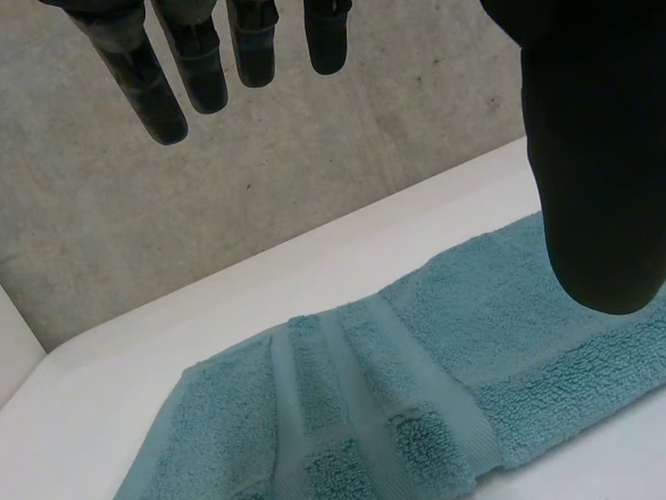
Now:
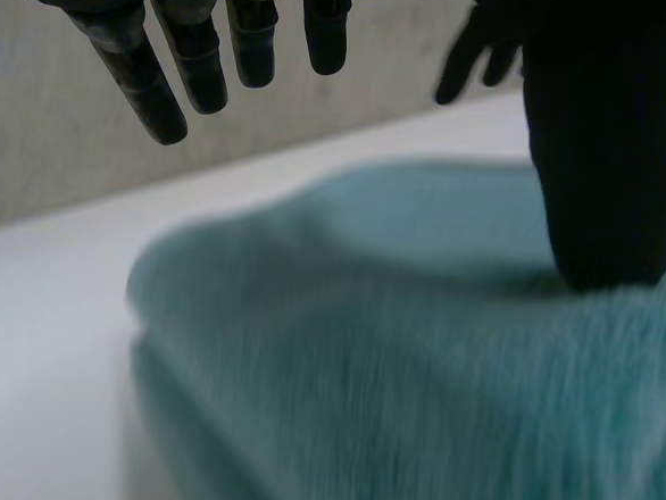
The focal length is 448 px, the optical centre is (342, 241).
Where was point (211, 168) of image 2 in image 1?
[405, 186]
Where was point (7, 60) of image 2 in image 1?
[257, 126]
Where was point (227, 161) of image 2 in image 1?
[417, 178]
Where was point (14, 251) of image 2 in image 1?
[277, 268]
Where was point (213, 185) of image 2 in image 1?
[412, 199]
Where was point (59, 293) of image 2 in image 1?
[326, 293]
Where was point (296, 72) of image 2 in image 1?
[468, 90]
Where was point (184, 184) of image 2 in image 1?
[386, 202]
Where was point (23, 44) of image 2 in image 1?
[266, 112]
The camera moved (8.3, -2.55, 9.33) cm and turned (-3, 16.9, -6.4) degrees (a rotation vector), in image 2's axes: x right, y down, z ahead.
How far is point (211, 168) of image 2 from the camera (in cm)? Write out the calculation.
Match in image 1: (405, 186)
Lens distortion: small
Corrected for the turn = (405, 186) rotated by (3, -16.9, 6.4) degrees = (279, 162)
Disparity in x = 279 - 211 = 68 px
Pixels from centre = 279 - 342 = -63 px
Depth = (focal length * move right - pixels from centre * move ahead) / disparity = (448 * 8.3 - (-63) * 9.33) / 68 = (3718.4 - (-587.79)) / 68 = 4306.19 / 68 = 63.3 cm
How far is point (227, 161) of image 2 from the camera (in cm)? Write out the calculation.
Match in image 1: (417, 178)
Lens distortion: small
Corrected for the turn = (417, 178) rotated by (3, -16.9, 6.4) degrees = (292, 156)
Disparity in x = 292 - 227 = 65 px
Pixels from centre = 292 - 342 = -50 px
Depth = (focal length * move right - pixels from centre * move ahead) / disparity = (448 * 8.3 - (-50) * 9.33) / 65 = (3718.4 - (-466.5)) / 65 = 4184.9 / 65 = 64.4 cm
